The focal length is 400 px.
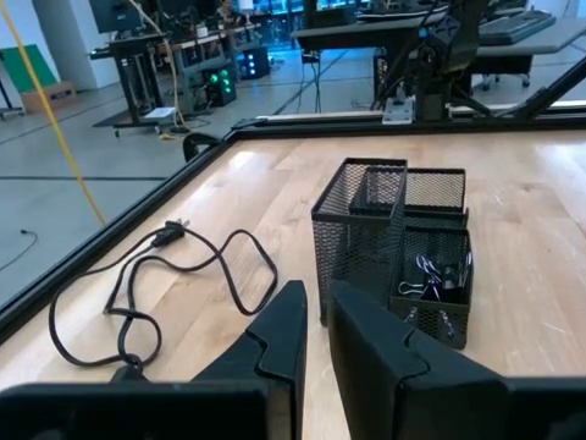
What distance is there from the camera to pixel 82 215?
2.486 m

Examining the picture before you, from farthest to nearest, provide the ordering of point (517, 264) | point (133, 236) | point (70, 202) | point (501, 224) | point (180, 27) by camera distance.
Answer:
point (180, 27)
point (70, 202)
point (133, 236)
point (501, 224)
point (517, 264)

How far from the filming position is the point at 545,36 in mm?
1043

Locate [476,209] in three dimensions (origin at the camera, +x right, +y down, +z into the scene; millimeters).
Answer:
(204, -11, 448)

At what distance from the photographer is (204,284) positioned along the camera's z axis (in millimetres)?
374

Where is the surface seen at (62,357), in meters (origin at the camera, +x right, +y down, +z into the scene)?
(-0.183, 0.109, 0.303)

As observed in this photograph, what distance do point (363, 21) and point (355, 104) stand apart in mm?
2388

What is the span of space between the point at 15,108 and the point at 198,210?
613.2 cm

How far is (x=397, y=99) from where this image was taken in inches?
31.51

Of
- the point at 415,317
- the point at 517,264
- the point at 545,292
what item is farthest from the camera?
the point at 517,264

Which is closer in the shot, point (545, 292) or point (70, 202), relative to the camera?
point (545, 292)

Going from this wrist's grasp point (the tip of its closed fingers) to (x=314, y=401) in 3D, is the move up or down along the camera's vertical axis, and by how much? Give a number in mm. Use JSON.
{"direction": "down", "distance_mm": 96}

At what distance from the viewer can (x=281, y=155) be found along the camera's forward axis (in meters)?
0.670

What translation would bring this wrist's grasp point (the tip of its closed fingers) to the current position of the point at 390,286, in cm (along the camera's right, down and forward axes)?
(6.2, 2.6, 16.9)

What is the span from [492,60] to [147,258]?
94.3cm

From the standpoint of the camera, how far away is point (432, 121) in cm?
69.0

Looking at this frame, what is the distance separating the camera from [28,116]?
5222 mm

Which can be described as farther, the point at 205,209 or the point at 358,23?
the point at 358,23

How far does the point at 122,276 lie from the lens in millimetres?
390

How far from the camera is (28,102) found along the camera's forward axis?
206.12 inches

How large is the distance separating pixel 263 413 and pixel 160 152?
3.663 metres

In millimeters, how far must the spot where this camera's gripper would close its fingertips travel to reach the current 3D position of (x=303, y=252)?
298

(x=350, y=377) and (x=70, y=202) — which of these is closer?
(x=350, y=377)

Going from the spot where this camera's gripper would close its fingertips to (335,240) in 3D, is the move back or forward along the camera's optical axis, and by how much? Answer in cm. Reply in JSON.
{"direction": "forward", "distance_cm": 15.8}

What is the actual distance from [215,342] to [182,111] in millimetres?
4218

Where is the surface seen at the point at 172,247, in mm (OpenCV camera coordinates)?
(-135, 31, 437)

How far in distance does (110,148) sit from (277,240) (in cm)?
379.1
